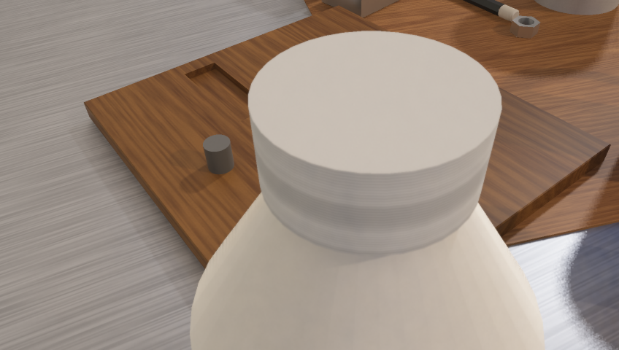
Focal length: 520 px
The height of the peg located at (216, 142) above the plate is 1.4 centimeters.
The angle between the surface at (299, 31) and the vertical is 90°.
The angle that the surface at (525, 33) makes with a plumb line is 0°.
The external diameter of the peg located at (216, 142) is 1.3 centimeters.
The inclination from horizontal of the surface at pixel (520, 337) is 59°.
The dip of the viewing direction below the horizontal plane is 43°.
